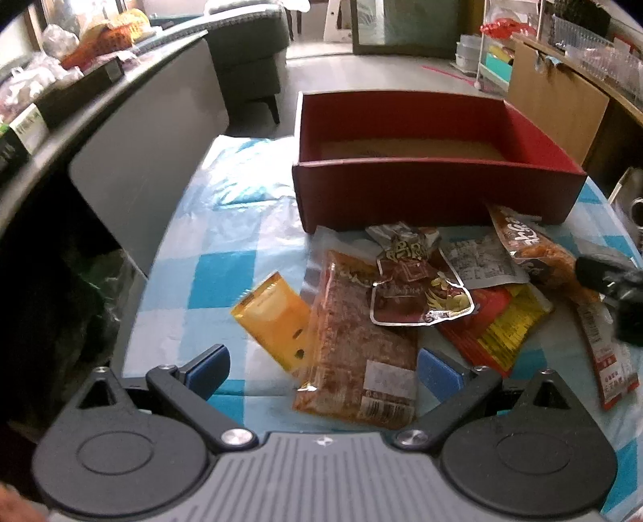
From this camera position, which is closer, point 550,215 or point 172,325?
point 172,325

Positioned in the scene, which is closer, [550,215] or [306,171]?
[306,171]

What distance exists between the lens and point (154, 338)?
20.6 cm

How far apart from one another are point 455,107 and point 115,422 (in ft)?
1.42

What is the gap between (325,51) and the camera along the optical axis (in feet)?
4.96

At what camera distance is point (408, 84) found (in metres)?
1.08

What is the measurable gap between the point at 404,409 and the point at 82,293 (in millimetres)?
339

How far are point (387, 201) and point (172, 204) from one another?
1.237ft

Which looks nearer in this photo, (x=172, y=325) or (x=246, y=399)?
(x=246, y=399)

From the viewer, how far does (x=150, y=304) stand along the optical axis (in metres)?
0.22

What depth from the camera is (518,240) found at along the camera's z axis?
0.561ft

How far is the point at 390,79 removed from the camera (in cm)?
112.8

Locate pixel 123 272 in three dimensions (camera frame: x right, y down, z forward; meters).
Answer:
(-0.235, -0.008, 0.295)

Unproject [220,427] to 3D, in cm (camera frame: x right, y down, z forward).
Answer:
(-2.5, 3.6, 6.3)

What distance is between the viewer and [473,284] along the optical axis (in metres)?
0.19

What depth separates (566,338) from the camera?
0.18 meters

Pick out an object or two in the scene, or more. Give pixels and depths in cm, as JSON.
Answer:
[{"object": "grey cabinet", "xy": [149, 161], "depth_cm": 36.6}, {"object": "empty red box", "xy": [434, 193], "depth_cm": 22.5}, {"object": "dark red packet", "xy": [418, 293], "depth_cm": 18.5}, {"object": "yellow packet", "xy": [273, 317], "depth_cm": 18.8}, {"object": "sofa", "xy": [249, 60], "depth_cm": 67.3}]

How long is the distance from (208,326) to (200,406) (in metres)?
0.15
